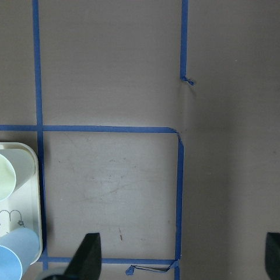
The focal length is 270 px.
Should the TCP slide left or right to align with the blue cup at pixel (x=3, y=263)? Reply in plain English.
From what I can see, left.
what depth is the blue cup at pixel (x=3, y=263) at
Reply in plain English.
It's roughly 0.450 m from the lens.
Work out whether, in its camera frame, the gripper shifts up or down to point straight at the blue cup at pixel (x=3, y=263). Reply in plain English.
Down in the wrist-cam view.
